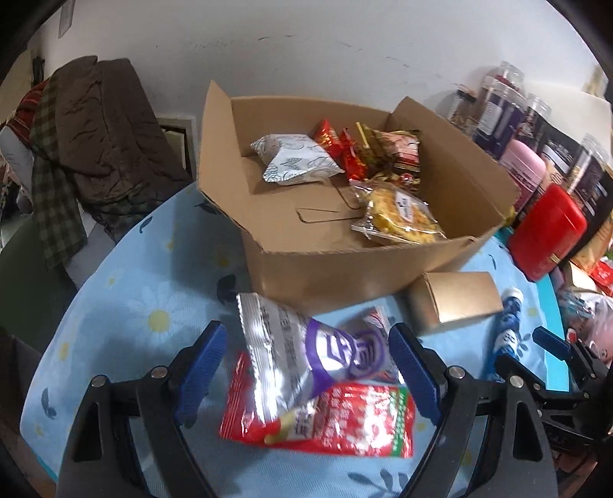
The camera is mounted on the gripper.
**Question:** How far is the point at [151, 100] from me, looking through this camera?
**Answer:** 58.2 cm, roughly.

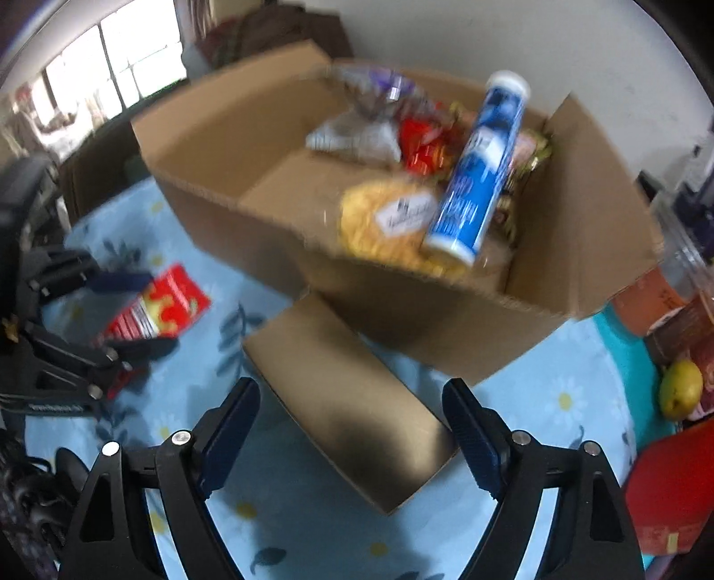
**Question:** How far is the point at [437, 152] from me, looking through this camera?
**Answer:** 19.0 cm, roughly.

